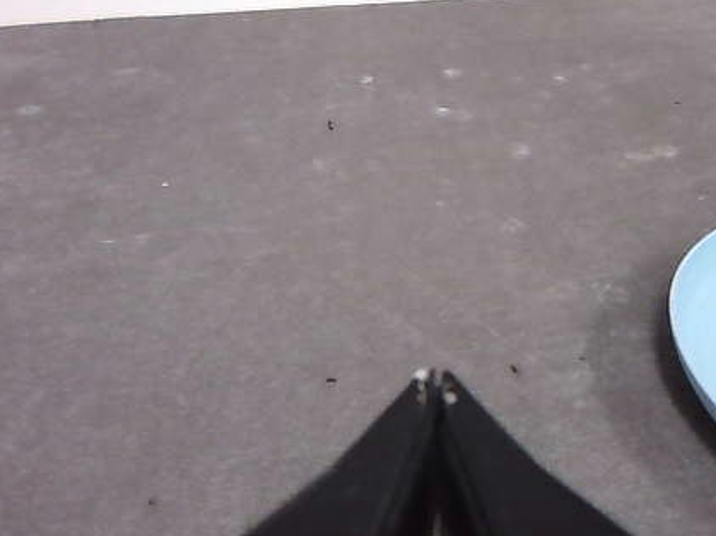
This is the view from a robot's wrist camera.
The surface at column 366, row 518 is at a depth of 8.6 cm.
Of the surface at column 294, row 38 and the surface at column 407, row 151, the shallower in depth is the surface at column 407, row 151.
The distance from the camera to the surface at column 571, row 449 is 26.8 cm.
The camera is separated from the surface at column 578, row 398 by 28.8 cm.
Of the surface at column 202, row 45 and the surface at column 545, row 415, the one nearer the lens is the surface at column 545, row 415.
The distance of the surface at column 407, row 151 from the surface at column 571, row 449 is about 24.6 cm.
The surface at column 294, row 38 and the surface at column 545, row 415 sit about 46.6 cm from each other.
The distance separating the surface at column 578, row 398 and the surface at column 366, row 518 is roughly 22.0 cm.
